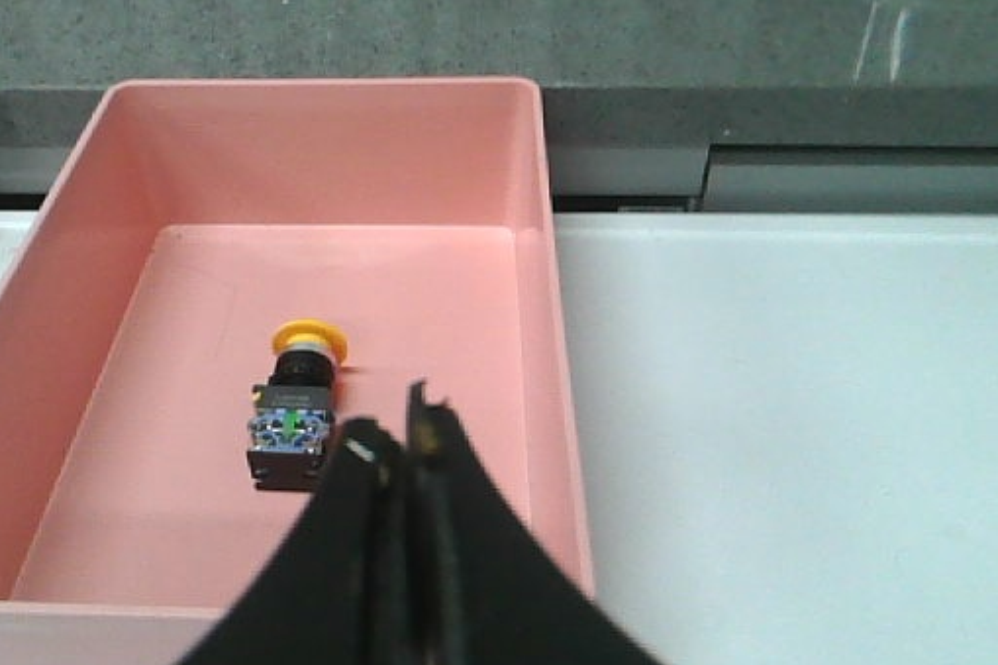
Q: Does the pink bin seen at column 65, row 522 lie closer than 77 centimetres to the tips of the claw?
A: yes
